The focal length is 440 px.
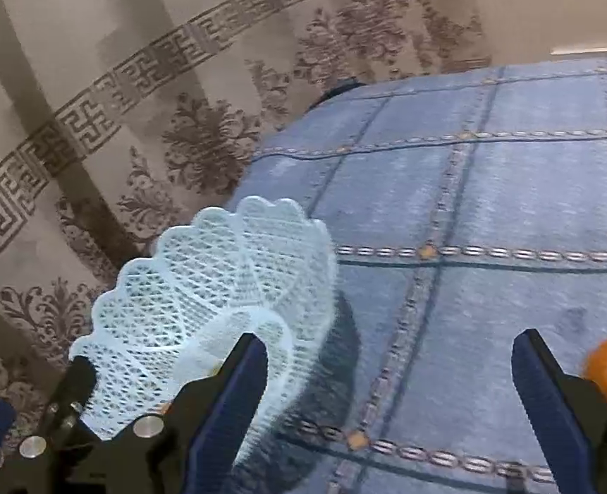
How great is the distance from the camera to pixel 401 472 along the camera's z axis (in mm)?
185

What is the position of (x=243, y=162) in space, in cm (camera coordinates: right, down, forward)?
(-7.2, -9.7, 50.1)

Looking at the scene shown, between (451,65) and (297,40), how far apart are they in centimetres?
60.2

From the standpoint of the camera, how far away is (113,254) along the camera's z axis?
0.431 meters

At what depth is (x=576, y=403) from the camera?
0.239 ft

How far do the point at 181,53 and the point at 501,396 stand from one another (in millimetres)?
440

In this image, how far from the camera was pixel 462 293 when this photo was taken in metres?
0.241

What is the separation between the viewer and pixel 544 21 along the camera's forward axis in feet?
2.735

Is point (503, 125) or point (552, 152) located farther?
point (503, 125)

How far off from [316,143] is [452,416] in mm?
329

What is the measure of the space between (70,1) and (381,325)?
0.384 m

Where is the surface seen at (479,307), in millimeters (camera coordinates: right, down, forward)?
(98, 35, 229)

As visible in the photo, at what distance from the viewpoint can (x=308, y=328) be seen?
0.268m

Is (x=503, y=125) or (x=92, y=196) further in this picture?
(x=92, y=196)

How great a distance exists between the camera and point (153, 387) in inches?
11.83

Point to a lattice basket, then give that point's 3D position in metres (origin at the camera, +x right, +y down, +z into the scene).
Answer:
(195, 296), at (-0.087, 0.039, 0.341)

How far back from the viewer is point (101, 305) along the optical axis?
0.321 m
